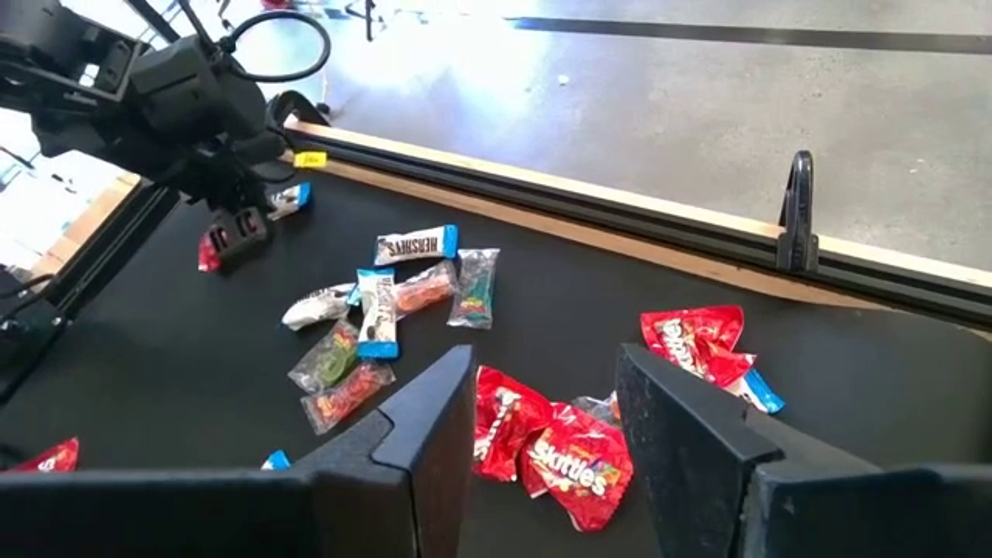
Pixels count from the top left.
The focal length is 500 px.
From the fingertips, how would one move along the gripper's axes to arrive at the red candy packet @ (512, 405)? No need to be exact. Write numbers in words.

one centimetre to the left, fifteen centimetres down, twenty-one centimetres forward

